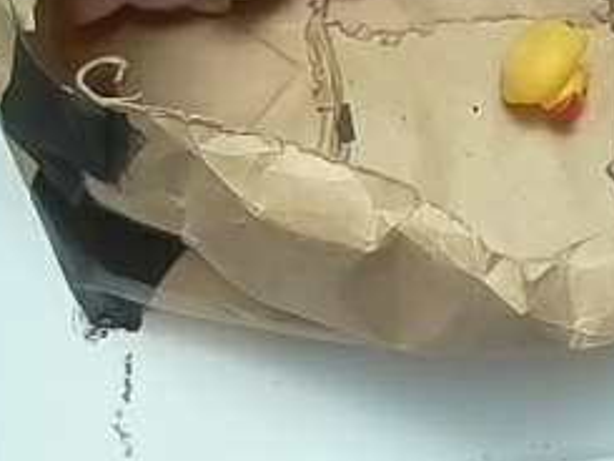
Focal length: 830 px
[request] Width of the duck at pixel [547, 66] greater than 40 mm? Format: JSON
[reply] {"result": false}
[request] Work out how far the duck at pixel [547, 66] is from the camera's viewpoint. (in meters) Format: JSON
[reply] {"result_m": 0.278}
